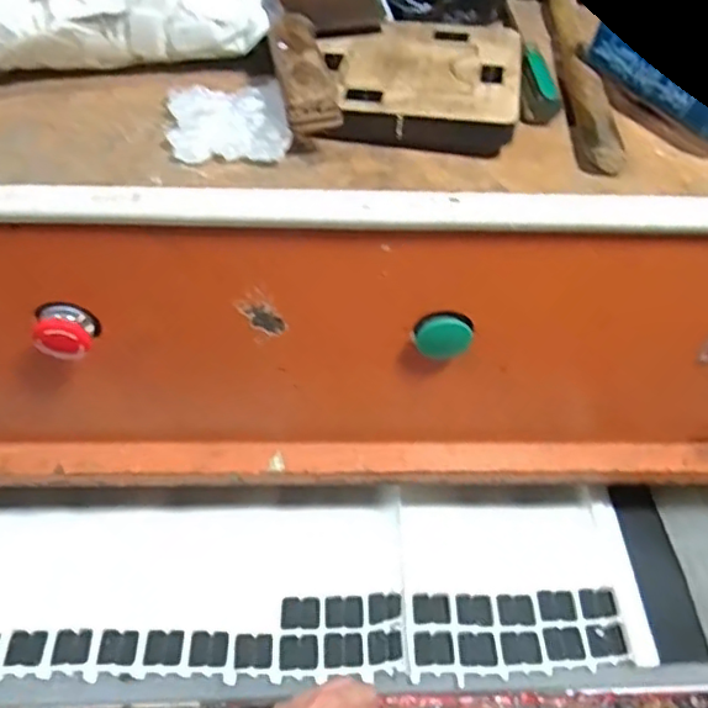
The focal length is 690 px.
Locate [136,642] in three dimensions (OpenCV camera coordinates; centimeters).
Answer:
(-18.9, 24.9, 59.9)

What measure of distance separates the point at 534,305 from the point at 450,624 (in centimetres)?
30.8

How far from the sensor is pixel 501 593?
637 millimetres

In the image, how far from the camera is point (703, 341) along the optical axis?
1.691 feet

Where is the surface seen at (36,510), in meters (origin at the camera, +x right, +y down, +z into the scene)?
(-0.310, 0.152, 0.675)

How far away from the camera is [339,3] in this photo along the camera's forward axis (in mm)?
504

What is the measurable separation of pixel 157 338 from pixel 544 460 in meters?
0.35

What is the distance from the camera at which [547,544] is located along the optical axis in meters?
0.67

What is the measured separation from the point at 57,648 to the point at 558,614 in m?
0.44

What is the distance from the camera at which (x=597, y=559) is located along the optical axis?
658mm

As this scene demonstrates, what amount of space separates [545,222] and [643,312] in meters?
0.12

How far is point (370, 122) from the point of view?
0.44 metres

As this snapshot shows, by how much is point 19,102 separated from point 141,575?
1.346 ft

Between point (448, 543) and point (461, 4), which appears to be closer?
point (461, 4)

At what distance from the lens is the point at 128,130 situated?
0.46m

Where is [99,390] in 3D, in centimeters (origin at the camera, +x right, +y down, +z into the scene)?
(-20.0, 2.9, 54.2)

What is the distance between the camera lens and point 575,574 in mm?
650

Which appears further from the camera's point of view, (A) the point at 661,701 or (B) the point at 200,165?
(A) the point at 661,701

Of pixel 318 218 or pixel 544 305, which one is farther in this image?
pixel 544 305

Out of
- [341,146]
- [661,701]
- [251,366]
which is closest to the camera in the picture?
[341,146]

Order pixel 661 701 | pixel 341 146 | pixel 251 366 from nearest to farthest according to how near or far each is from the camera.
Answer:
pixel 341 146, pixel 251 366, pixel 661 701

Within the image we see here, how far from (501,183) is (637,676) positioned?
45.8 cm

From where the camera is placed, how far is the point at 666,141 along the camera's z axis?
0.47 metres
